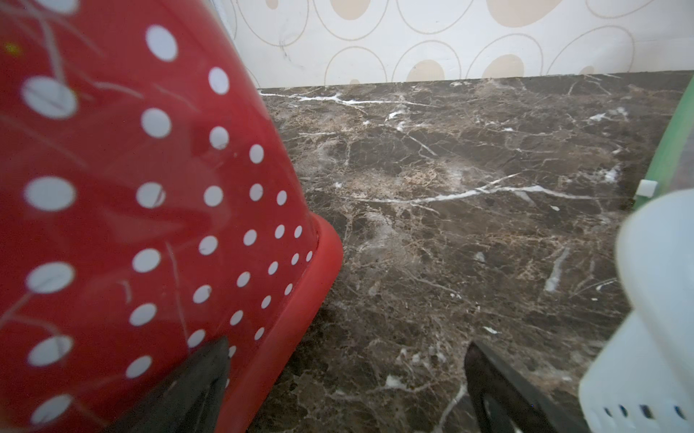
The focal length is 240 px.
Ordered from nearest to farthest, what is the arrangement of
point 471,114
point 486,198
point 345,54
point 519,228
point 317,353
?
point 317,353
point 519,228
point 486,198
point 471,114
point 345,54

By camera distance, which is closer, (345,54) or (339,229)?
(339,229)

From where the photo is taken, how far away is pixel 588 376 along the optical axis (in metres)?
0.12

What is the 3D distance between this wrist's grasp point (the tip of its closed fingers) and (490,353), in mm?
52

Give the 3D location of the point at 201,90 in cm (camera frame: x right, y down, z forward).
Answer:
(-3.8, -3.1, 6.5)

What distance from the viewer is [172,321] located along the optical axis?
0.08m

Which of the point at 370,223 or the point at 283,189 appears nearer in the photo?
the point at 283,189

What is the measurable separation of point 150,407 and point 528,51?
500 millimetres

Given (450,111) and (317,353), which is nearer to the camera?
(317,353)

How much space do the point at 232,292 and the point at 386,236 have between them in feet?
0.45

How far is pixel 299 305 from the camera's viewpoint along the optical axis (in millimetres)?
138

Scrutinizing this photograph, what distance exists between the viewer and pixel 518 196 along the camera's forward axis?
0.701 feet

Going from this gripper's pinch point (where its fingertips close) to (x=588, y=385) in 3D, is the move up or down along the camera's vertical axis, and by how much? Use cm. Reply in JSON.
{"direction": "down", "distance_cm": 3.0}

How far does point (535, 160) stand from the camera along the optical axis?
0.24 m

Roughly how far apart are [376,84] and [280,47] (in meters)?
0.16

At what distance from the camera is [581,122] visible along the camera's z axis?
0.859 ft

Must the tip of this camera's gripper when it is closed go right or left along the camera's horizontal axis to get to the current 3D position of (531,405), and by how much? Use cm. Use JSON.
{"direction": "right", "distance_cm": 4.9}

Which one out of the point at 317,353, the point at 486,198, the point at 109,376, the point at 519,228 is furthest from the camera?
the point at 486,198

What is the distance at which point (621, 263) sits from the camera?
6.9cm

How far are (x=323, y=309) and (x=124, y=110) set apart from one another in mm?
152

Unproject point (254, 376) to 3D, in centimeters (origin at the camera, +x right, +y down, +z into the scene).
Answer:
(-4.5, 7.5, 12.0)

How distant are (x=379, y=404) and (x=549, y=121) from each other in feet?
1.04

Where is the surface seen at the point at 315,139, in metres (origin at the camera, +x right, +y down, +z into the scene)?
(-0.035, -0.088, 0.299)

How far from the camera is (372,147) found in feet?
0.91

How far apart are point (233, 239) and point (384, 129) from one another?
0.25 meters

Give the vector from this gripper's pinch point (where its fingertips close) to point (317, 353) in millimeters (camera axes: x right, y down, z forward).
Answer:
(-17, 33, 62)

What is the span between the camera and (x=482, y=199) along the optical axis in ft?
0.71
